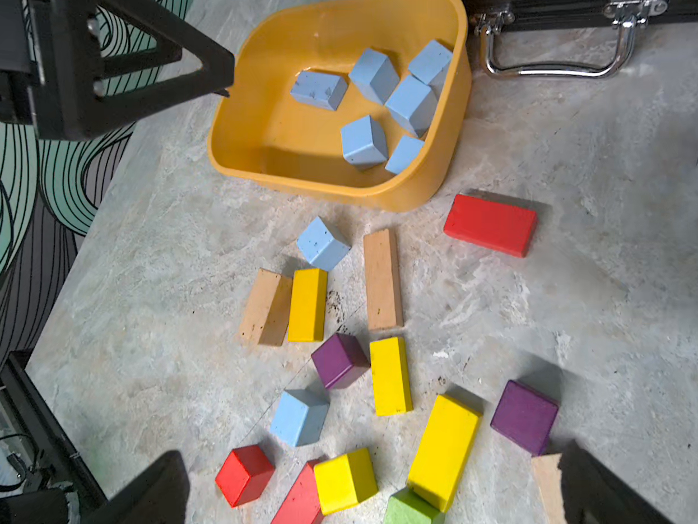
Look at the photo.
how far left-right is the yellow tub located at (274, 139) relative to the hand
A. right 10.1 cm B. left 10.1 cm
B.
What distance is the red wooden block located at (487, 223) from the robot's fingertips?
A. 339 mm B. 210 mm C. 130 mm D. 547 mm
B.
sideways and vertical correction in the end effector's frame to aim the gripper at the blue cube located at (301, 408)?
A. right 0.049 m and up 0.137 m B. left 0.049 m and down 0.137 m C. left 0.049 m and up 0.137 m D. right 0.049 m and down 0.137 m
B.
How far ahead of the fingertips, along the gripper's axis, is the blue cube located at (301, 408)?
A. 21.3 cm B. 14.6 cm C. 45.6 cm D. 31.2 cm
B.
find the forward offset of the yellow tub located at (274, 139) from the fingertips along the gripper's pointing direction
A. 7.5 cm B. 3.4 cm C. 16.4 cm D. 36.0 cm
D.
